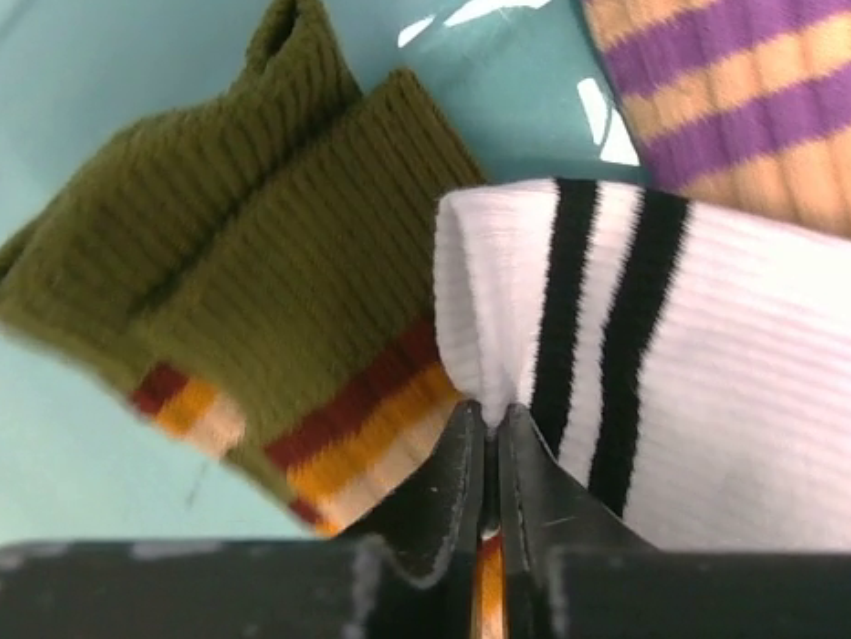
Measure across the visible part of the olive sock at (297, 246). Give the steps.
Real size ≈ 8.2 cm
Opposite edges: (152, 421), (427, 91)
Size in the image = sqrt((427 - 152)^2 + (421 - 91)^2) = 430 px
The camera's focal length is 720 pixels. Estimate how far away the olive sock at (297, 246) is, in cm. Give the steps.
Distance from the camera = focal length * real size / size in the image = 720 * 8.2 / 430 = 13.7 cm
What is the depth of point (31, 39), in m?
0.137
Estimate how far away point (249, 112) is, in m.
0.114
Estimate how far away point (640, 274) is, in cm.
14.0
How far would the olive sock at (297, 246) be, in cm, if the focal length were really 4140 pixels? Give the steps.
Distance from the camera = focal length * real size / size in the image = 4140 * 8.2 / 430 = 78.9 cm
